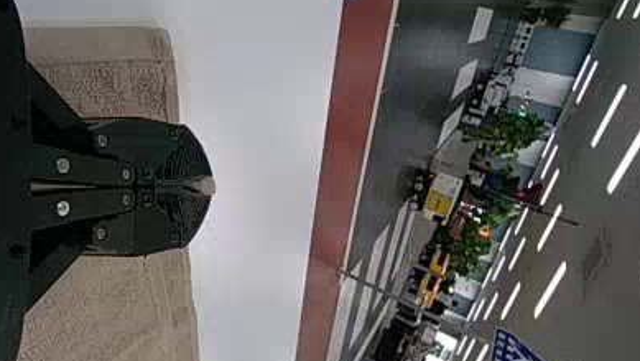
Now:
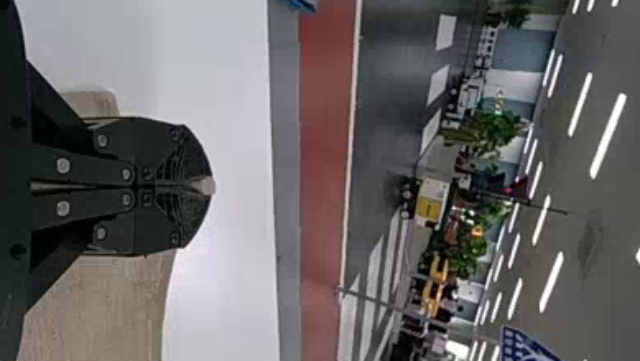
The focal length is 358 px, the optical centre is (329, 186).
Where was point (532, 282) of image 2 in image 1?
[530, 287]
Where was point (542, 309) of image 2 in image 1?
[536, 314]
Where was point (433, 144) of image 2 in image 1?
[451, 138]
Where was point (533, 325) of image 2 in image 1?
[526, 329]
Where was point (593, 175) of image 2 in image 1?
[610, 190]
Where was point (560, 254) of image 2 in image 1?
[563, 264]
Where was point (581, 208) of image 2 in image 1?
[592, 221]
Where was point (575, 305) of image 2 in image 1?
[570, 316]
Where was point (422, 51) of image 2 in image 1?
[454, 44]
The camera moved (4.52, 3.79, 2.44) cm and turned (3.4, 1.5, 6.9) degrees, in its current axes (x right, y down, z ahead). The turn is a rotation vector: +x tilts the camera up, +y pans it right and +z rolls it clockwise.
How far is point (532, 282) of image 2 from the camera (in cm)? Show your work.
In image 1: (530, 287)
Lens distortion: small
With the camera's turn undone = (530, 287) rotated by (-3.4, -1.5, -6.9) degrees = (533, 284)
Shift in y = 284 - 282 = 2 px, too small to triangulate
Depth ≈ 778.7 cm
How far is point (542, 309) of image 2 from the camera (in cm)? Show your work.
In image 1: (536, 314)
Lens distortion: small
With the camera's turn undone = (536, 314) rotated by (-3.4, -1.5, -6.9) degrees = (543, 311)
Shift in y = 311 - 309 = 2 px, too small to triangulate
Depth ≈ 656.1 cm
